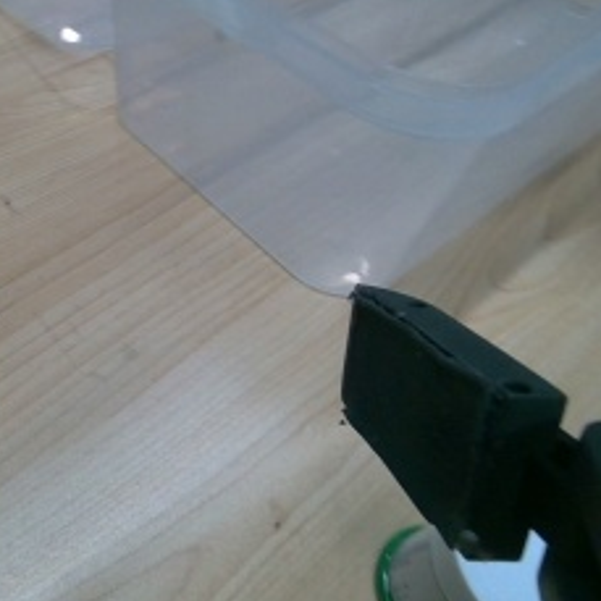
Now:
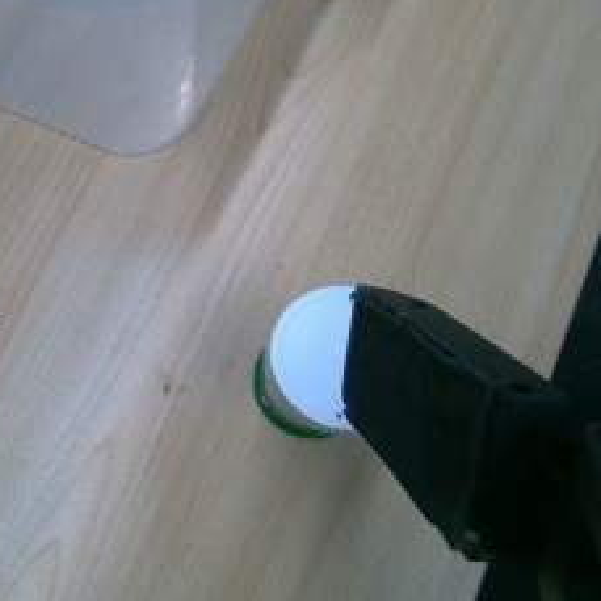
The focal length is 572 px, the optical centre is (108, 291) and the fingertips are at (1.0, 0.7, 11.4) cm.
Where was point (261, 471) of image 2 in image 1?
out of view
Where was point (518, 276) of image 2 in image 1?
out of view
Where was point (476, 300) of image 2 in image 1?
out of view
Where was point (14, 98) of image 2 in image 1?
[224, 198]
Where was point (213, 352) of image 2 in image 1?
[342, 510]
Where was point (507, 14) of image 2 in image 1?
out of view
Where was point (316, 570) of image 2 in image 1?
out of view
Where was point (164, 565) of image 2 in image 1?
out of view
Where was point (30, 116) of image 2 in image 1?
[232, 219]
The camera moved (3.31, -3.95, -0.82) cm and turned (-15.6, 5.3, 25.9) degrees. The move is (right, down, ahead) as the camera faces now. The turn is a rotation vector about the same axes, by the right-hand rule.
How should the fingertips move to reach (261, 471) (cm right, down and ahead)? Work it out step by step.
In image 1: out of view, so can't triangulate
Estimated depth ≈ 20.0 cm
Right of the camera = (x - centre x) · depth / focal length = (261 - 108) · 20.0 / 572 = 5.3 cm
Down from the camera = (y - centre y) · depth / focal length = (471 - 291) · 20.0 / 572 = 6.3 cm
From the fingertips = (right, down, depth) - fingertips = (5.3, 6.3, 20.0) - (1.0, 0.7, 11.4) = (4.3, 5.6, 8.6) cm
Between the fingers? no
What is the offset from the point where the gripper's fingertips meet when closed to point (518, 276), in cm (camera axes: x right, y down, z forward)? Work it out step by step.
In image 1: out of view, so can't triangulate
Estimated depth ≈ 20.6 cm
Right of the camera = (x - centre x) · depth / focal length = (518 - 108) · 20.6 / 572 = 14.8 cm
Down from the camera = (y - centre y) · depth / focal length = (276 - 291) · 20.6 / 572 = -0.5 cm
From the fingertips = (right, down, depth) - fingertips = (14.8, -0.5, 20.6) - (1.0, 0.7, 11.4) = (13.8, -1.2, 9.2) cm
Between the fingers? no
